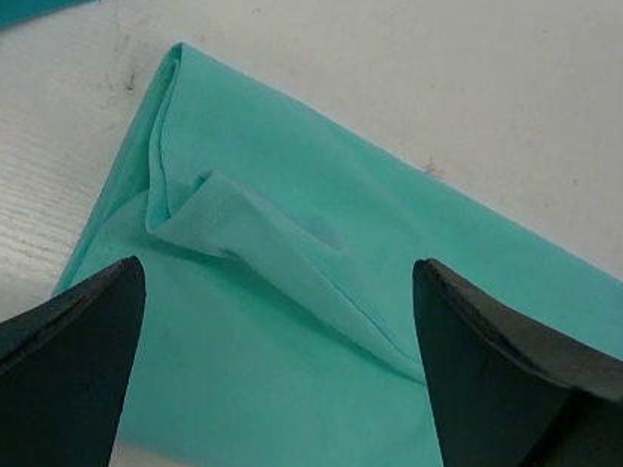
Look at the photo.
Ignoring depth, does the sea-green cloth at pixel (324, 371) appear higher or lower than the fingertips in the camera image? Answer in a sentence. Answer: The sea-green cloth at pixel (324, 371) is lower in the camera image.
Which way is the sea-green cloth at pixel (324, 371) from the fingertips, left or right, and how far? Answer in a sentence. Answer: The lateral move that lines the hand up with the sea-green cloth at pixel (324, 371) is 18mm to the right.
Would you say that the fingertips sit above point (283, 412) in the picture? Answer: Yes.
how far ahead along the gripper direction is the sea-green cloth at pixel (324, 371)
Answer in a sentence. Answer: Only counting the approach direction, the sea-green cloth at pixel (324, 371) is forward of the fingertip plane by 49mm.
